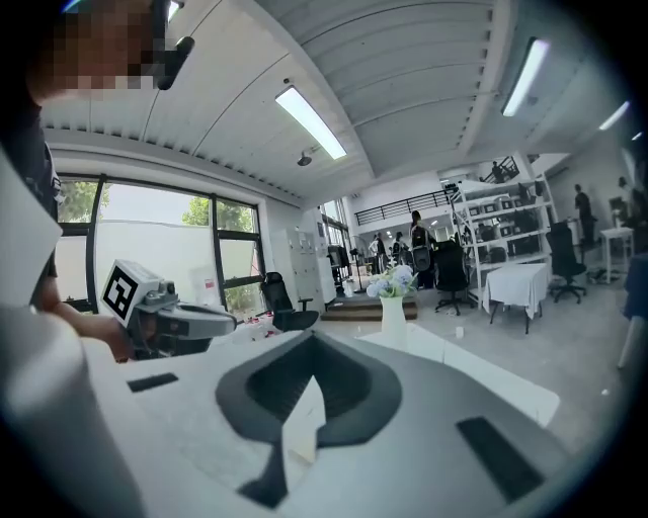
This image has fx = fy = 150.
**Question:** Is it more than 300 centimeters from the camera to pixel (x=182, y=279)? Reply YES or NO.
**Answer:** NO

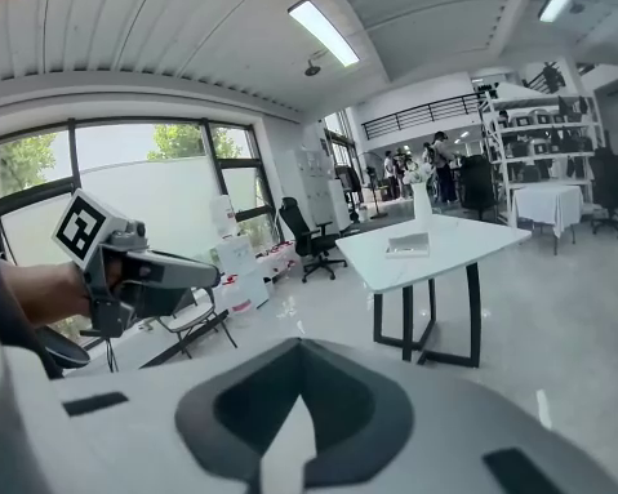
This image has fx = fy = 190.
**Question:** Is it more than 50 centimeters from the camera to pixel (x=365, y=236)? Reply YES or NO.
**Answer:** YES

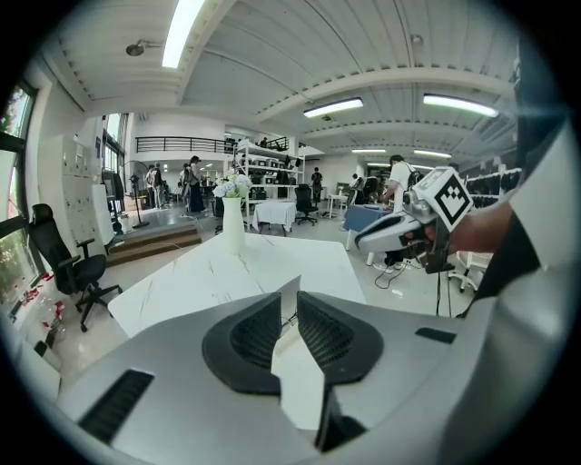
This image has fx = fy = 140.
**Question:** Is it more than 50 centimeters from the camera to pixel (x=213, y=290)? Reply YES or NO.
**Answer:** NO

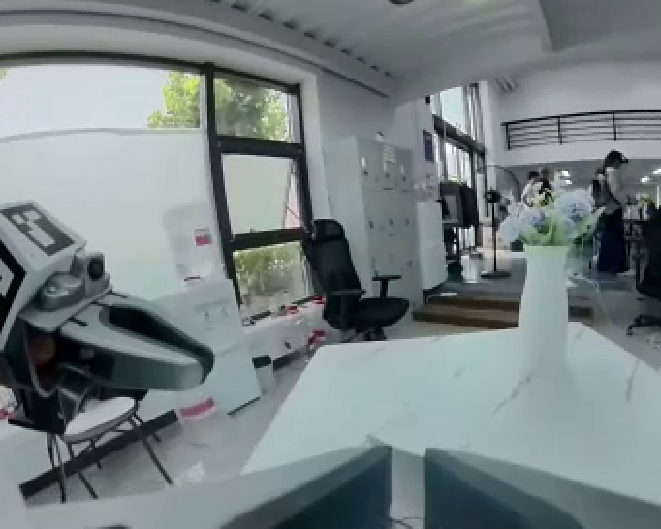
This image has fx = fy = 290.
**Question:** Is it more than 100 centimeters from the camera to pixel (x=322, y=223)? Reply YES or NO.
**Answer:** YES

